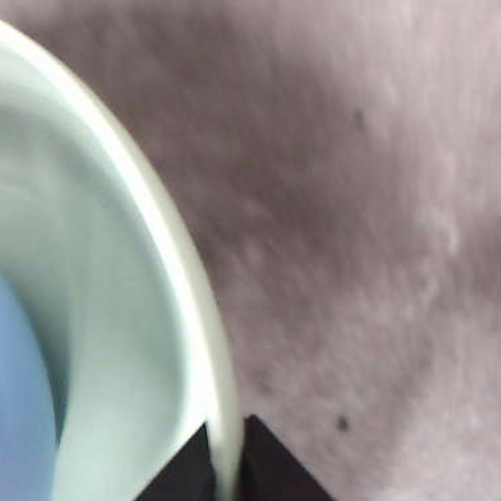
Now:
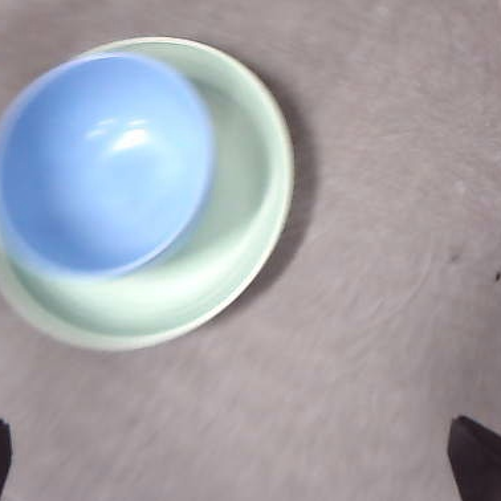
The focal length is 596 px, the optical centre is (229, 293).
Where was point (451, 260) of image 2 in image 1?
[260, 402]
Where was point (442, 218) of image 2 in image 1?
[233, 321]
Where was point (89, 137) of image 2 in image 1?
out of view
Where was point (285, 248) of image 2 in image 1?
hidden
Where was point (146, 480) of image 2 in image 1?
out of view
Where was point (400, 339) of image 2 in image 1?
out of view
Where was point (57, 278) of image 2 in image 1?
out of view
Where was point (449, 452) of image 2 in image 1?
on the gripper
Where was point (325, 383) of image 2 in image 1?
out of view
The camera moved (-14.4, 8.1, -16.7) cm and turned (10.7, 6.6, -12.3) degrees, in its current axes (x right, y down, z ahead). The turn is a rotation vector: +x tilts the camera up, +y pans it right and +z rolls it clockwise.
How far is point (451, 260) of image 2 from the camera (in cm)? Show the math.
Same point in image 1: (260, 402)
Lens distortion: small
Corrected for the turn = (260, 402) rotated by (-10.7, -6.6, 12.3) degrees = (154, 519)
Parallax in x = 154 - 451 = -297 px
Pixels from centre = 154 - 229 = -75 px
Depth = (focal length * move right - pixels from centre * move ahead) / parallax = (596 * (-14.4) - (-75) * (-16.7)) / (-297) = (-8582.4 - 1252.5) / (-297) = -9834.9 / (-297) = 33.1 cm
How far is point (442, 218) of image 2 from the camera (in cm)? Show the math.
Same point in image 1: (233, 321)
Lens distortion: small
Corrected for the turn = (233, 321) rotated by (-10.7, -6.6, 12.3) degrees = (145, 427)
Parallax in x = 145 - 442 = -297 px
Pixels from centre = 145 - 229 = -84 px
Depth = (focal length * move right - pixels from centre * move ahead) / parallax = (596 * (-14.4) - (-84) * (-16.7)) / (-297) = (-8582.4 - 1402.8) / (-297) = -9985.2 / (-297) = 33.6 cm
